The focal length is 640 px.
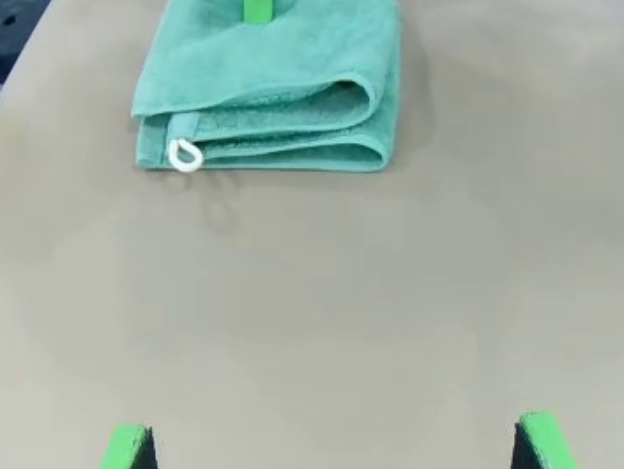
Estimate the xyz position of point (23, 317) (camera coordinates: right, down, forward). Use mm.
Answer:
(-183, 51, 377)

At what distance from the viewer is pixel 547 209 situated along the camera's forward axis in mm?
395

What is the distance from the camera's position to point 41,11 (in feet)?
4.42

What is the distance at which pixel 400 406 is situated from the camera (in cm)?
33.4

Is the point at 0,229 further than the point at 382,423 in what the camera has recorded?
Yes

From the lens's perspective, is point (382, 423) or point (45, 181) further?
point (45, 181)

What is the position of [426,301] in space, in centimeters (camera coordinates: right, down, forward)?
(6.6, 3.9, 36.6)

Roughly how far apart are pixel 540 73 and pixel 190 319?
316 mm

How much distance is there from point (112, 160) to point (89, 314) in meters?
0.12

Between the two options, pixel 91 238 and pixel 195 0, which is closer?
pixel 91 238

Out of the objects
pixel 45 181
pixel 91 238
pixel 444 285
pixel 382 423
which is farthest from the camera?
pixel 45 181

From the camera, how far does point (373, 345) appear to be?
0.35m

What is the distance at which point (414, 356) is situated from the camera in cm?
34.9

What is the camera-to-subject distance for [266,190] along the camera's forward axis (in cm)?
41.7

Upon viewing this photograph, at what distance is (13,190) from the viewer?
435mm

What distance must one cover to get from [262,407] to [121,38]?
0.35 metres

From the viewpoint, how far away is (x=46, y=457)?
32.7cm

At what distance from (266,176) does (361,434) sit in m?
0.18

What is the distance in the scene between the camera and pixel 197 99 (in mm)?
431

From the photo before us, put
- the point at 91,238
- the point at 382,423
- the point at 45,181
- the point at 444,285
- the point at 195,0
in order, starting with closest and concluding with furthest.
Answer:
the point at 382,423
the point at 444,285
the point at 91,238
the point at 45,181
the point at 195,0

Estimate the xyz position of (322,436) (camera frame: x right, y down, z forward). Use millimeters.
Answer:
(5, 106, 327)

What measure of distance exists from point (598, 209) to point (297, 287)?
20.3 cm

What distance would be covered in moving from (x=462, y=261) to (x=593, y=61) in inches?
8.89
